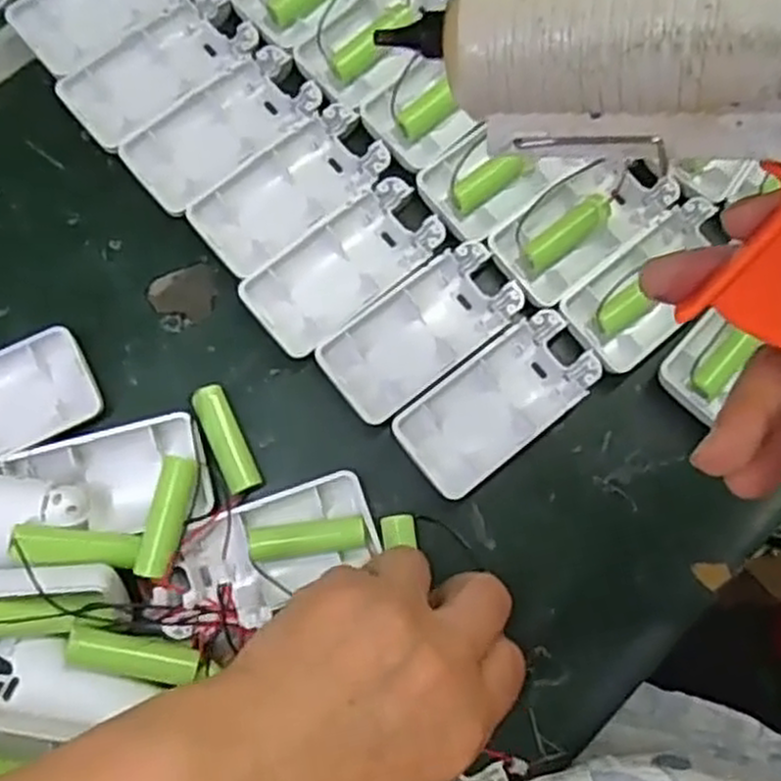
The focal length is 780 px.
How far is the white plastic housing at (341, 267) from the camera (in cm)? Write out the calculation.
Edge pixels: (274, 340), (438, 217)
True span ≈ 9.6 cm
Span in the image = sqrt((438 - 274)^2 + (340 - 217)^2) = 205 px
Distance = focal length * true span / span in the image = 780 * 9.6 / 205 = 36.5 cm
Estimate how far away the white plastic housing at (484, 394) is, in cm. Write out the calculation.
Edge pixels: (430, 483), (591, 353)
True span ≈ 9.5 cm
Span in the image = sqrt((591 - 430)^2 + (483 - 353)^2) = 207 px
Distance = focal length * true span / span in the image = 780 * 9.5 / 207 = 35.8 cm
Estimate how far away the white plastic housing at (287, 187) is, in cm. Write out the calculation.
Edge pixels: (220, 260), (380, 142)
True span ≈ 9.5 cm
Span in the image = sqrt((380 - 220)^2 + (260 - 142)^2) = 199 px
Distance = focal length * true span / span in the image = 780 * 9.5 / 199 = 37.2 cm
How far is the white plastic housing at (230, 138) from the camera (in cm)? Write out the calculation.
Edge pixels: (163, 206), (317, 88)
True span ≈ 9.5 cm
Span in the image = sqrt((317 - 163)^2 + (206 - 88)^2) = 194 px
Distance = focal length * true span / span in the image = 780 * 9.5 / 194 = 38.2 cm
